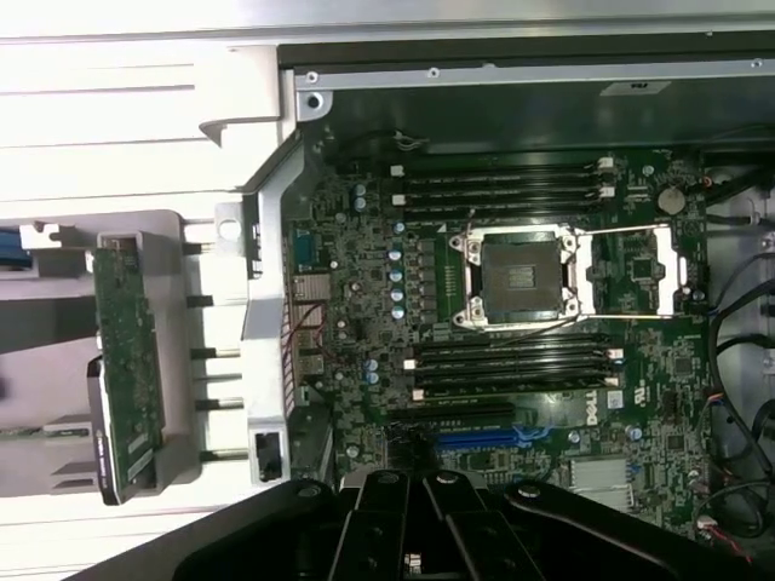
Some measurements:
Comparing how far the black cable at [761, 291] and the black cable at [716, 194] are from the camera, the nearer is the black cable at [761, 291].
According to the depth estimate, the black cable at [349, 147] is thirty centimetres from the camera.
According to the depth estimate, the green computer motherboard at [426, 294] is thirty-four centimetres from the camera.
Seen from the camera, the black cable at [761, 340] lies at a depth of thirty-six centimetres.
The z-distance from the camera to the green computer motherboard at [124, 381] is thirty centimetres.
